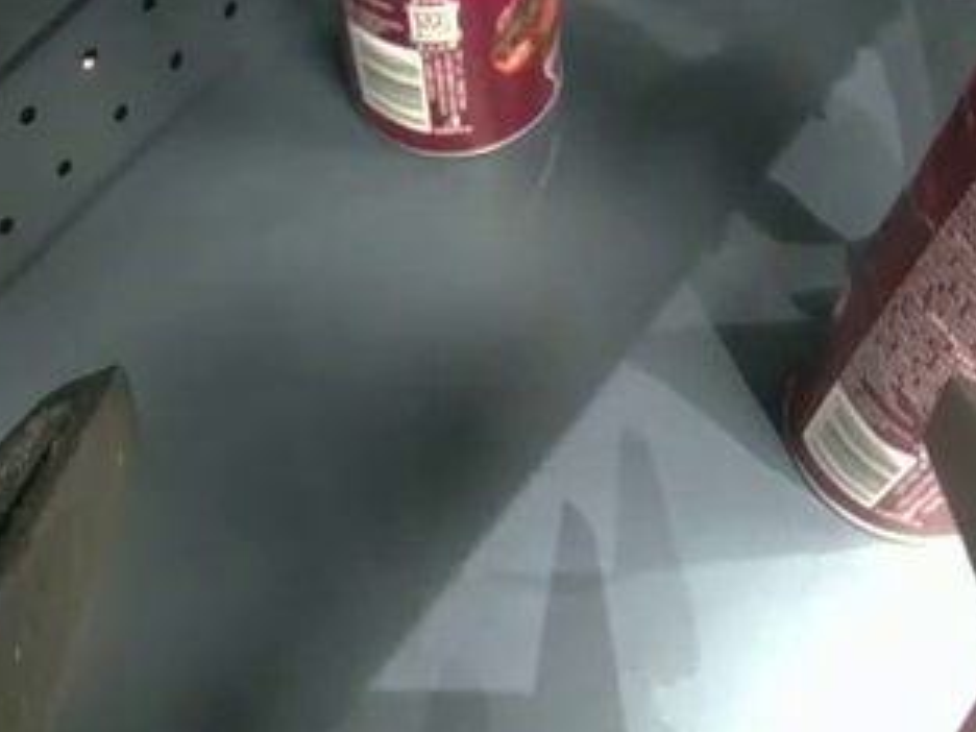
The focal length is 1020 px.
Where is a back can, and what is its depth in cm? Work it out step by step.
Position in the image: (448, 4)
Endpoints: (345, 23), (558, 23)
Size in the image = 558 - 345 = 213 px
Real size: about 5.9 cm
Depth = focal length * real size / size in the image = 1020 * 5.9 / 213 = 28.3 cm
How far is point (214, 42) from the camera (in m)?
0.318
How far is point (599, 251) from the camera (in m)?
0.296
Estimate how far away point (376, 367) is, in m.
0.285
